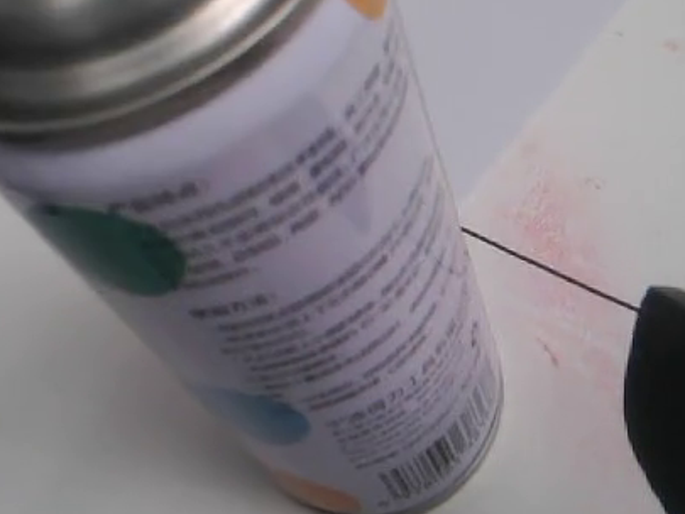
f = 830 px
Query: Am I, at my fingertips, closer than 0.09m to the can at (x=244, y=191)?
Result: yes
